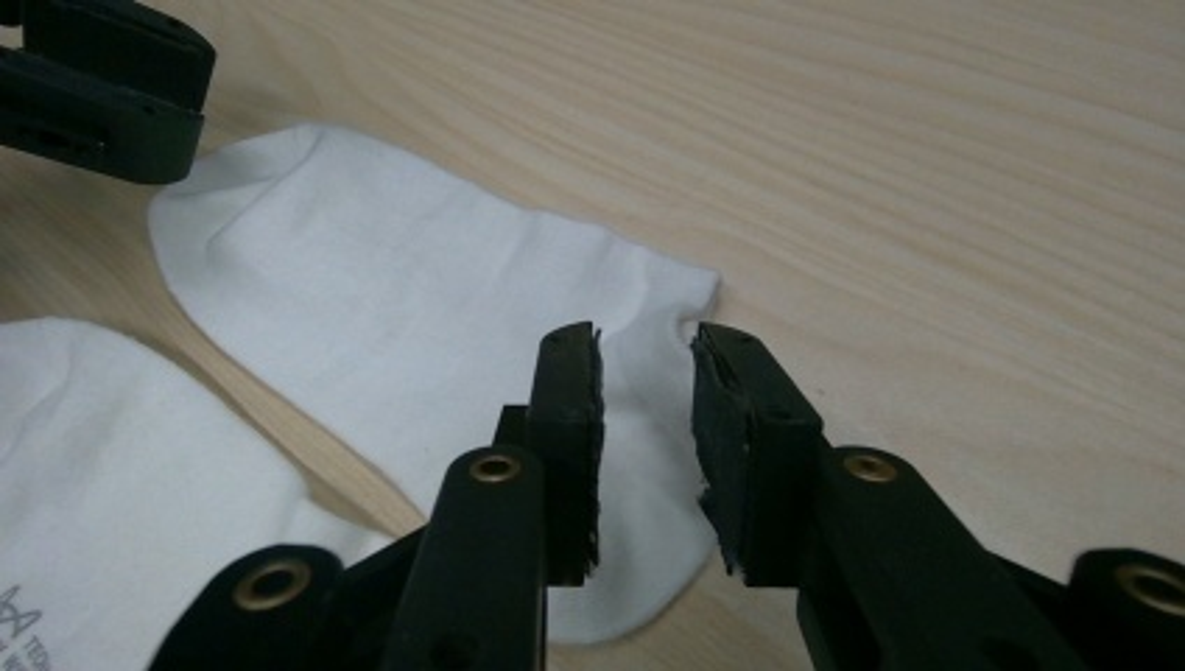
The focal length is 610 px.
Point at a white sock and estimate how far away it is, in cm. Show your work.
Pixel: (367, 278)
Opposite edges: (364, 455), (569, 222)
Size in pixels = sqrt((569 - 364)**2 + (455 - 222)**2) = 310 px
True size ~ 8.2 cm
Distance from the camera = focal length * true size / size in pixels = 610 * 8.2 / 310 = 16.1 cm
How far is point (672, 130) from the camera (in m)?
0.186
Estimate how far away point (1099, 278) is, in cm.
14.9
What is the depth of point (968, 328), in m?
0.146
